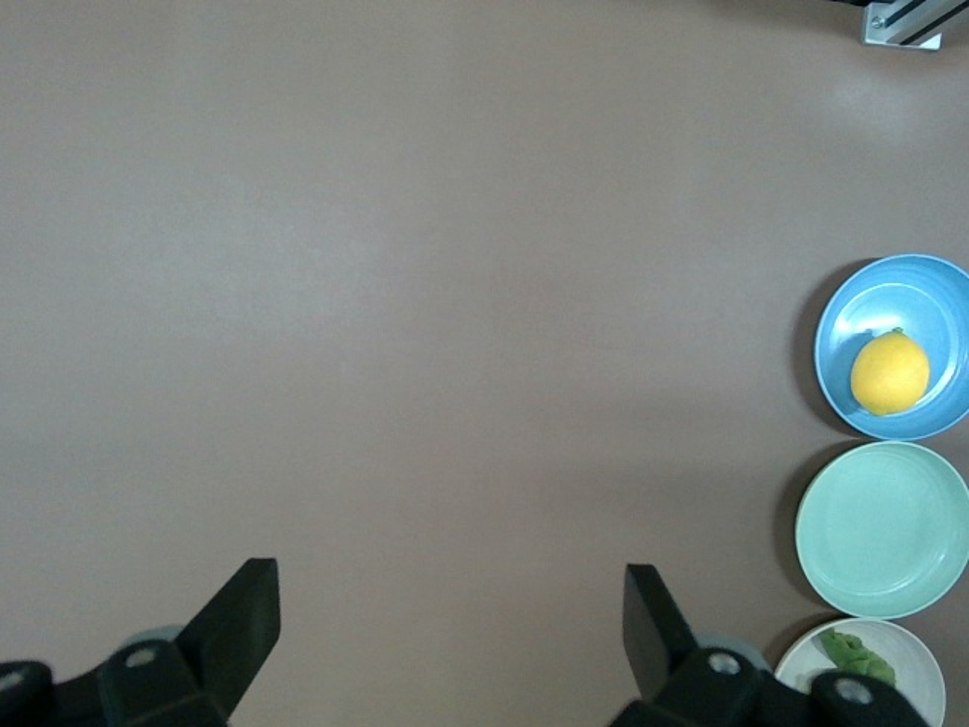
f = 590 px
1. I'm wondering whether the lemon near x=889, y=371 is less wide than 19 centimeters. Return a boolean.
True
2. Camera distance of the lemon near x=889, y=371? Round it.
The depth is 57 centimeters.
